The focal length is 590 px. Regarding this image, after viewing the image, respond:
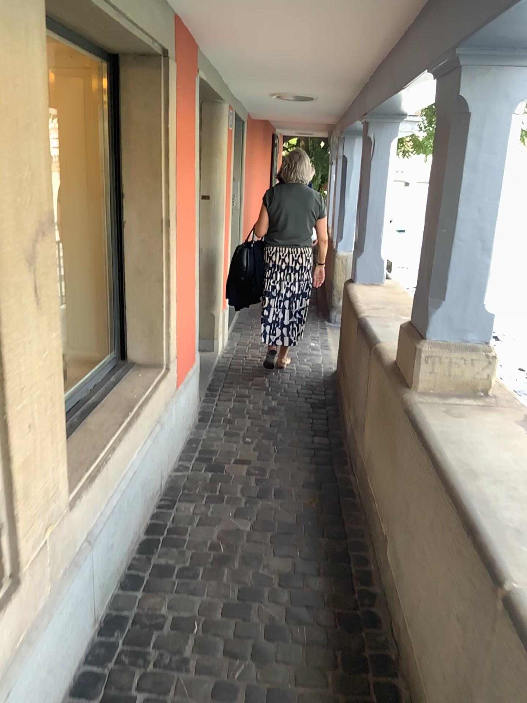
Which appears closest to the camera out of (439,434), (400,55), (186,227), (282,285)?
(439,434)

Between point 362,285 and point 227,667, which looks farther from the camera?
point 362,285

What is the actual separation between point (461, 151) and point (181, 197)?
1.48m

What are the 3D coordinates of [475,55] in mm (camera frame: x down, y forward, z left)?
(-885, 1794, -651)

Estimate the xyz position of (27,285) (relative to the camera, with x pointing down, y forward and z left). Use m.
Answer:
(-0.13, 1.28, 0.52)

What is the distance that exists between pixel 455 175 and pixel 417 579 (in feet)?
4.21

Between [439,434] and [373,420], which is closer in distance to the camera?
[439,434]

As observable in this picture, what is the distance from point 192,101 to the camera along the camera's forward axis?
293 cm

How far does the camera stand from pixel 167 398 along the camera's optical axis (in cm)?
281

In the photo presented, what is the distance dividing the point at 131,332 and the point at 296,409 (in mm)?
1429

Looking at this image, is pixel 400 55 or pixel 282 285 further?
pixel 282 285

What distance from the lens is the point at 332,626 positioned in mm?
1957

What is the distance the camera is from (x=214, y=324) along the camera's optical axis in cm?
410

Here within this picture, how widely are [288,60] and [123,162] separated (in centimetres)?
135

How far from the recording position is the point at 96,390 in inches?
94.6

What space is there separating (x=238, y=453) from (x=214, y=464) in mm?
181

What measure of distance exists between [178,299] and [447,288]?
146cm

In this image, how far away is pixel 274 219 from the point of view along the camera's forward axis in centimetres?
423

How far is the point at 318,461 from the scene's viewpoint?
10.2 feet

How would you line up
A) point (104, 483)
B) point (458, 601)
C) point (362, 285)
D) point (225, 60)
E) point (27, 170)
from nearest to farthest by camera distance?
point (27, 170)
point (458, 601)
point (104, 483)
point (225, 60)
point (362, 285)

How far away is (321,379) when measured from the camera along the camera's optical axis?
14.5 ft

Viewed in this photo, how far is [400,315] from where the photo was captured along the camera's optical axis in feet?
10.3

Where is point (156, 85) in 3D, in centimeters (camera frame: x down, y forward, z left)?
(-109, 247, 45)
